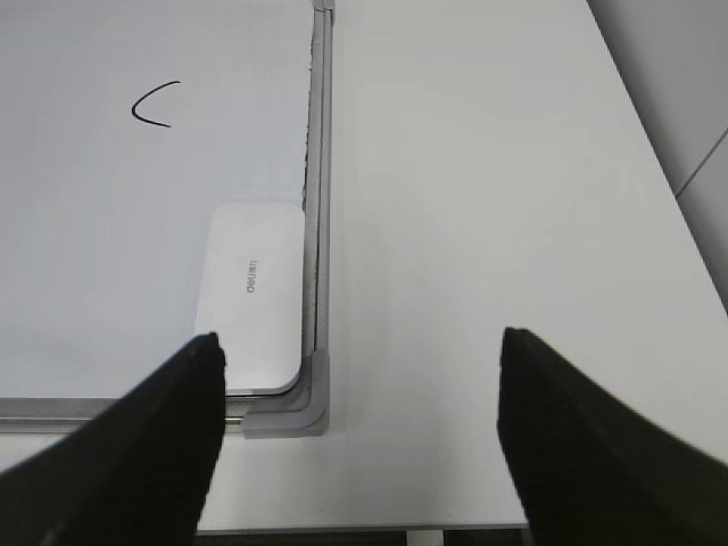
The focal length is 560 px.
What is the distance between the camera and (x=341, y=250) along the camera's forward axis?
0.389 m

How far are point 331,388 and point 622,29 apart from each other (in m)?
0.481

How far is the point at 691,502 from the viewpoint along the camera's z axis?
63mm

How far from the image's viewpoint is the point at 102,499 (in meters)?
0.066

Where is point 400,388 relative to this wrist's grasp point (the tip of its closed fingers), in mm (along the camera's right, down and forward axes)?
(22, 56, 214)

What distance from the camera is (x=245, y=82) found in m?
0.478

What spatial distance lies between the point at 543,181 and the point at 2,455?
395 millimetres

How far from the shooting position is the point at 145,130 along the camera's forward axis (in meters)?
0.437

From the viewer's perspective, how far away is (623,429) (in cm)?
8.1

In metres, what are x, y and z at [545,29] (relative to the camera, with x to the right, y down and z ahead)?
(0.177, -0.222, 0.558)

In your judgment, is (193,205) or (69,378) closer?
(69,378)

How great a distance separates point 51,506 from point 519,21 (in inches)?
23.37

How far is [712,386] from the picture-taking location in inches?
13.71

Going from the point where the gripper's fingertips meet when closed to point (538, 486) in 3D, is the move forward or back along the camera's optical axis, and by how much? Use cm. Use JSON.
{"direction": "back", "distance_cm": 2.2}

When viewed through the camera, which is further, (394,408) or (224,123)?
(224,123)

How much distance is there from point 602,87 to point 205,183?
0.362 m

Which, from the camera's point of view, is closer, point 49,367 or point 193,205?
point 49,367

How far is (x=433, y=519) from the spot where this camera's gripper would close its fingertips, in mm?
211

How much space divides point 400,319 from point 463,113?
0.688 ft

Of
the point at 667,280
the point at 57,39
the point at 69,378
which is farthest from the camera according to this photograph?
the point at 57,39

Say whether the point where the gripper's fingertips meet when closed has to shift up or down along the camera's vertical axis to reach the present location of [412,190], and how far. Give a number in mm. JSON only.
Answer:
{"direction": "up", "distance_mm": 73}

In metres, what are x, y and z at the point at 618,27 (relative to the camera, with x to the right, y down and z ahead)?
(0.259, -0.231, 0.580)

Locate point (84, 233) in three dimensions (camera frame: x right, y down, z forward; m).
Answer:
(-0.189, -0.012, 0.377)

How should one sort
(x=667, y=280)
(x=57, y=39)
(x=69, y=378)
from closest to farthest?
(x=69, y=378), (x=667, y=280), (x=57, y=39)

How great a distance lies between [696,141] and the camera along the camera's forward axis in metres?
0.460

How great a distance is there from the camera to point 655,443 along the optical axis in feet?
0.256
